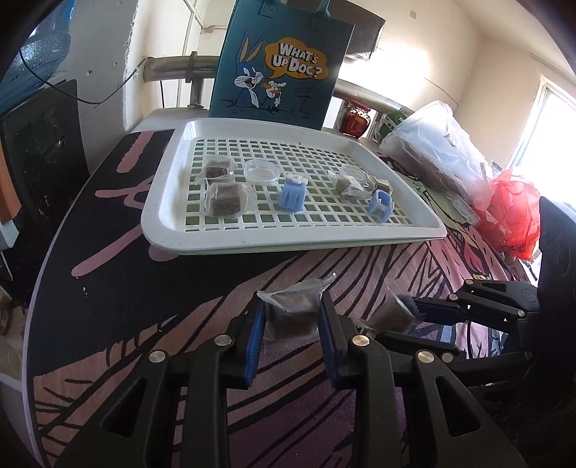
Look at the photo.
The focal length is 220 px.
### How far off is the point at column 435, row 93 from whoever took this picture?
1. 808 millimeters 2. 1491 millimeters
2

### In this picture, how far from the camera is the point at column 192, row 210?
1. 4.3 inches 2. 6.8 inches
2

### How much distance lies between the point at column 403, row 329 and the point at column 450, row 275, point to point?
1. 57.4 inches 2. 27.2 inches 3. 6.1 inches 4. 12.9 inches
3

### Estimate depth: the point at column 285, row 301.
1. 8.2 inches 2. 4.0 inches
2

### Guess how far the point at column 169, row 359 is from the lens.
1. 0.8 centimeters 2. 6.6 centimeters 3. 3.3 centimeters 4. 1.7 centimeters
2

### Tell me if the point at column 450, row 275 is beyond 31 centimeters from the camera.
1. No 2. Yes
1

